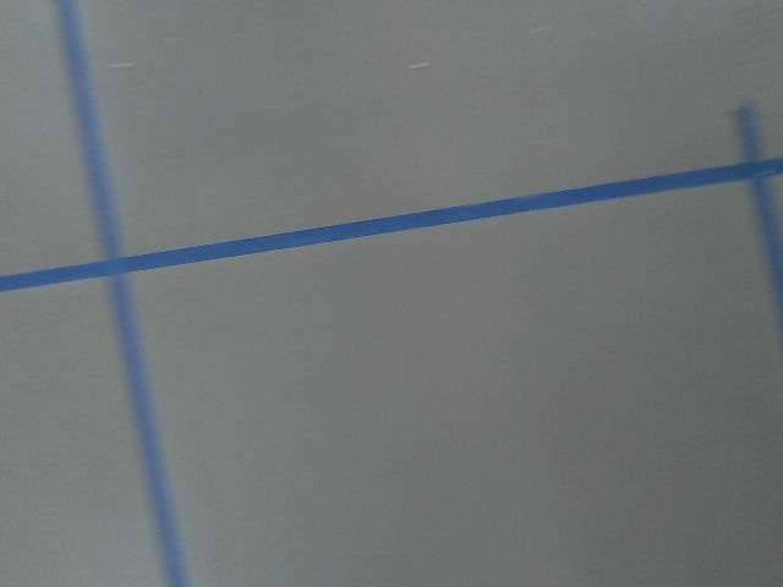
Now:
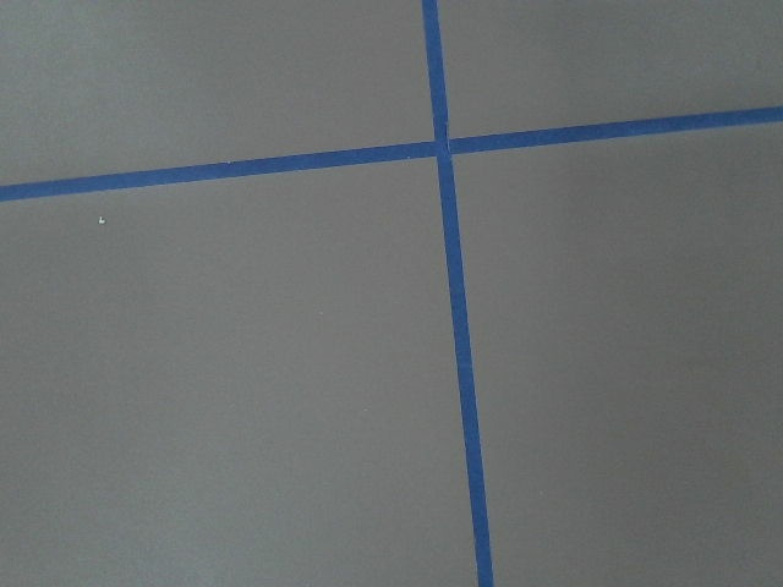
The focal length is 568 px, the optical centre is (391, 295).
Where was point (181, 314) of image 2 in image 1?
out of view
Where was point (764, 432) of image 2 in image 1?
[477, 543]
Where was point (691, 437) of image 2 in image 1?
[402, 549]
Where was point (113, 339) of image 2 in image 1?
out of view
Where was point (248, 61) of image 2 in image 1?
out of view
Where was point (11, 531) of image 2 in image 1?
out of view
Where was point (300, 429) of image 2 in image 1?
[23, 545]
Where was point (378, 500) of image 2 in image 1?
out of view
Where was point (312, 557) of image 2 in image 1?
out of view
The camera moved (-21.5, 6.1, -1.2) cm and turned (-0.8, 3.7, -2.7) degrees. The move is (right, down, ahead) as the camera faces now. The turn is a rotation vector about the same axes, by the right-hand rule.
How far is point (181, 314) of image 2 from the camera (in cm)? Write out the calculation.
Match in image 1: out of view, so can't triangulate
Depth ≈ 36.9 cm
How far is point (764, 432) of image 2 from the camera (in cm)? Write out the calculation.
Match in image 1: (477, 543)
Lens distortion: small
Without the rotation = (477, 543) rotated by (0.8, -3.7, 2.7) degrees = (428, 535)
Disparity in x = 428 − 764 = -336 px
Pixels from centre = 428 − 391 = 37 px
Depth = (focal length × move right − pixels from centre × move ahead) / disparity = (568 × (-21.5) − 37 × (-1.2)) / (-336) = (-12212 − (-44.4)) / (-336) = -12167.6 / (-336) = 36.2 cm
